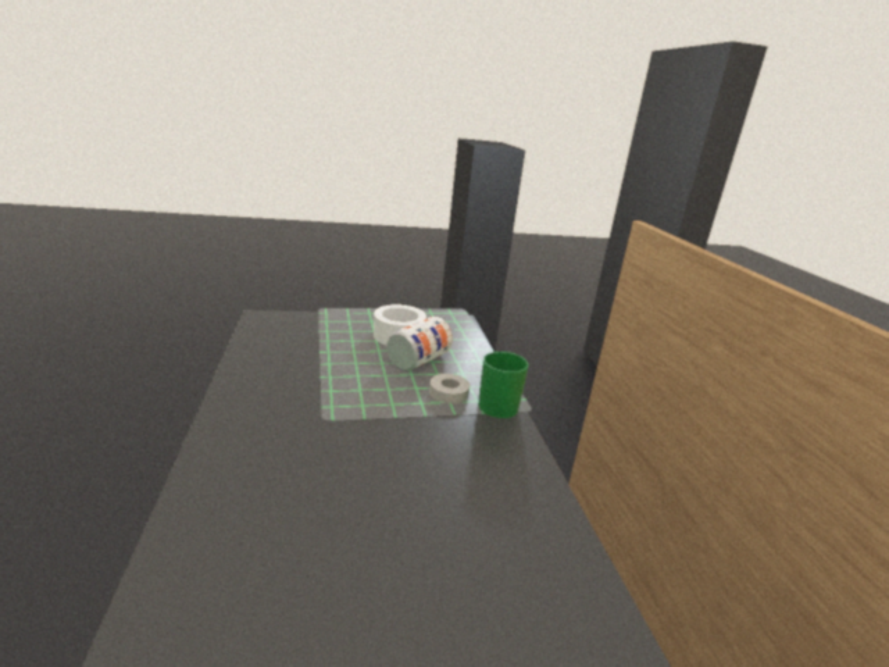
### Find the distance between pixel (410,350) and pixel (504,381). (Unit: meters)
0.19 metres

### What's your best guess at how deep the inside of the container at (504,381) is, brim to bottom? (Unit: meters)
0.08 metres

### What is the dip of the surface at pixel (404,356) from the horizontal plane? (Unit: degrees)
90 deg

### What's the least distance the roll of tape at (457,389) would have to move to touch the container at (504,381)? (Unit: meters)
0.02 metres

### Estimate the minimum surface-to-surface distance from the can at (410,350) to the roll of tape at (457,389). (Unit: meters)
0.04 metres

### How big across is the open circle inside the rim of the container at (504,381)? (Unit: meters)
0.07 metres

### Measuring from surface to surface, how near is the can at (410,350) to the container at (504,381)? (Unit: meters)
0.12 metres

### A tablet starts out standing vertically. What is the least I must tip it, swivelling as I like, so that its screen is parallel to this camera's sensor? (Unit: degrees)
24 deg

